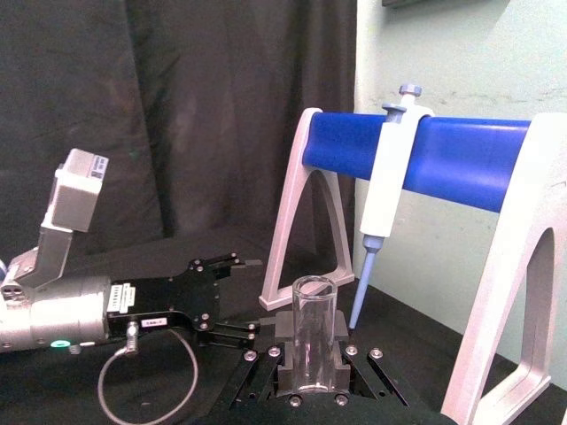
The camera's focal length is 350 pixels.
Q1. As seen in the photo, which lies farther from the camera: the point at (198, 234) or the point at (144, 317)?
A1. The farther one is the point at (198, 234).

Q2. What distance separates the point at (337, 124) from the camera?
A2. 16.1 inches from the camera.

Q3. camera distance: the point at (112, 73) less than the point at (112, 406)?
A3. No.

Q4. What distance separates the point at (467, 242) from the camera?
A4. Around 28.6 inches.

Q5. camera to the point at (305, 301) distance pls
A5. About 5.2 inches.

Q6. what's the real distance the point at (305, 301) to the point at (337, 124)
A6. Somewhere around 12.3 inches.

